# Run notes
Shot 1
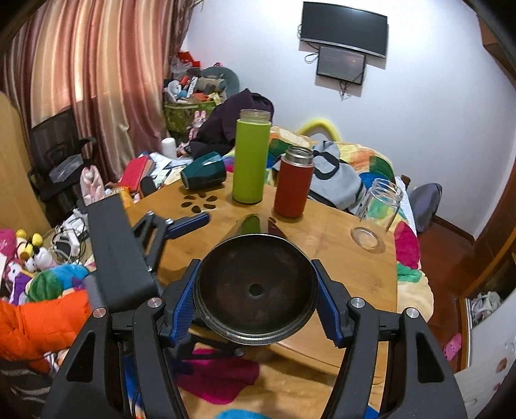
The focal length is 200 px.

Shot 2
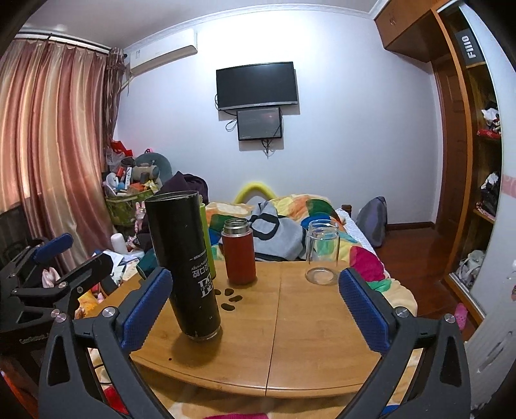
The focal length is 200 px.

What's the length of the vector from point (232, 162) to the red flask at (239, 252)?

1.633 metres.

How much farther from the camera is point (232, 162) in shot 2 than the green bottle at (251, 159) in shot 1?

1.535 metres.

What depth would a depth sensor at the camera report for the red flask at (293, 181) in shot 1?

0.335 metres.

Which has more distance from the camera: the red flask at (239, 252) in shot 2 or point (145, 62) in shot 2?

Point (145, 62) in shot 2.

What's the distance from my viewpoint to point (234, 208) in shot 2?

1.141 metres.

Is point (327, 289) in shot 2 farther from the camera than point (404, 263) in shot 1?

Nope.

